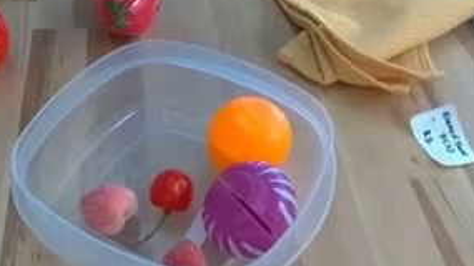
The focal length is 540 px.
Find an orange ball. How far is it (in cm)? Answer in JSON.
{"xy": [248, 135], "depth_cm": 33.3}
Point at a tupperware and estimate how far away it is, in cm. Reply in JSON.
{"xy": [115, 130], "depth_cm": 38.6}
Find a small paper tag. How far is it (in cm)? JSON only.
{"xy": [434, 125], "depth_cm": 41.6}
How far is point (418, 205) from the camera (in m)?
0.37
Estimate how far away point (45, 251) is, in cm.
32.1
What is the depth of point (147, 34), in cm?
46.0
